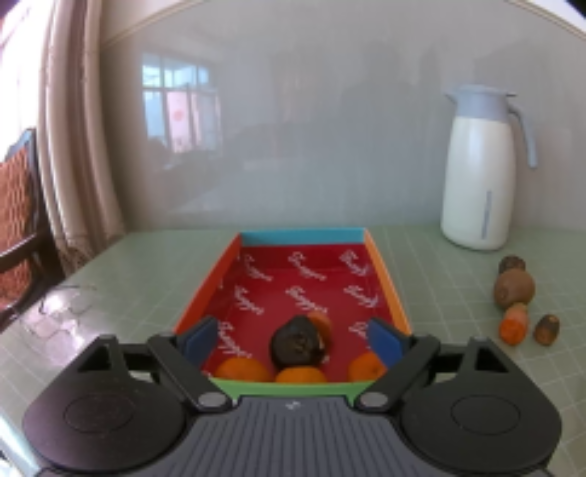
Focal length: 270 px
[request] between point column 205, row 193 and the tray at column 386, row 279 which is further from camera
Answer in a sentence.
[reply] Out of point column 205, row 193 and the tray at column 386, row 279, the one further from the camera is point column 205, row 193.
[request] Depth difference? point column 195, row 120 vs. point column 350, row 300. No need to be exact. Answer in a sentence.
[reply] Point column 195, row 120 is more remote from the camera than point column 350, row 300 by 8 in.
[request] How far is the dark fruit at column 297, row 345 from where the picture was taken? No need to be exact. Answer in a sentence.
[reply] The camera's distance to the dark fruit at column 297, row 345 comes out to 8 in.
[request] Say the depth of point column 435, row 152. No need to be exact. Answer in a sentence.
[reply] The distance from the camera to point column 435, row 152 is 17 in.
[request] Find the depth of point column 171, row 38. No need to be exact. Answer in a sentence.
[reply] The distance from the camera to point column 171, row 38 is 17 in.
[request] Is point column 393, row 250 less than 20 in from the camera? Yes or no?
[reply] yes
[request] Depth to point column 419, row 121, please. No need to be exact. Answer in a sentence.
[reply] Point column 419, row 121 sits 16 in from the camera.
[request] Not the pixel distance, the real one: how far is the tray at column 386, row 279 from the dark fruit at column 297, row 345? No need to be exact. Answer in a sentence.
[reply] The actual distance between the tray at column 386, row 279 and the dark fruit at column 297, row 345 is close to 4 in.
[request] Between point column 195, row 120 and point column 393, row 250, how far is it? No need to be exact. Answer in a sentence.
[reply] A straight line from point column 393, row 250 to point column 195, row 120 would be 18 in long.
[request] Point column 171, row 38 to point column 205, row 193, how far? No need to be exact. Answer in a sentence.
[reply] The distance of point column 171, row 38 from point column 205, row 193 is about 15 in.
